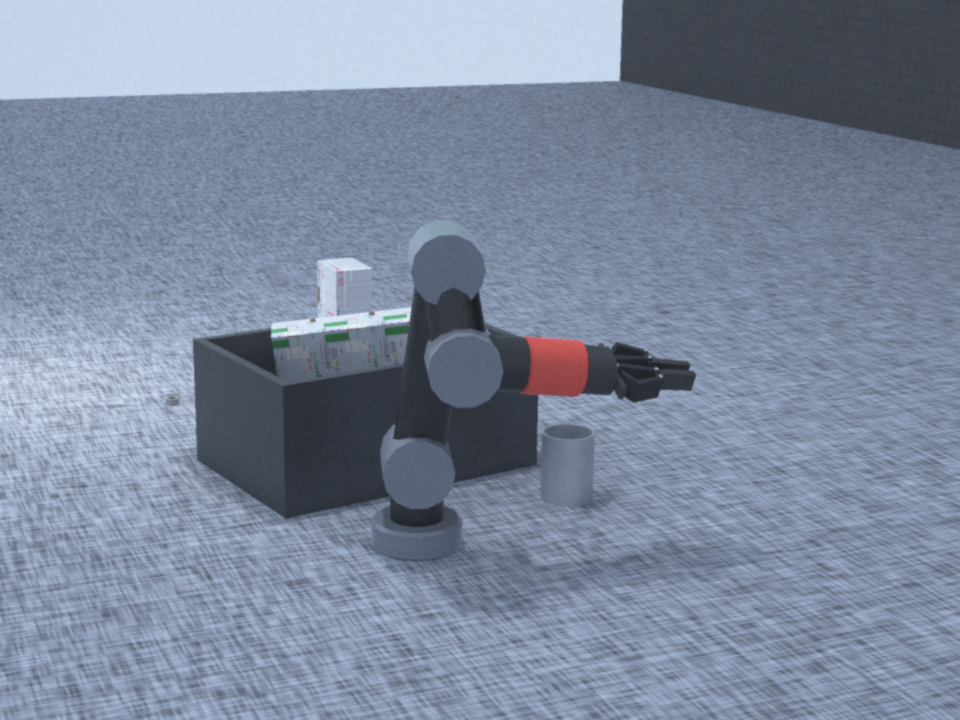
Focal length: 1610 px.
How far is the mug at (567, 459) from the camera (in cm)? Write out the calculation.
Real span ≈ 10.9 cm
Endpoints: (566, 505), (568, 424)
Apparent span = √((568 − 566)² + (505 − 424)²) = 81 px
Distance from the camera = focal length × real span / apparent span = 1610 × 10.9 / 81 = 216.7 cm
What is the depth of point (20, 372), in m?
2.586
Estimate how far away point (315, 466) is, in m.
1.981
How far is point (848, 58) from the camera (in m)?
5.768
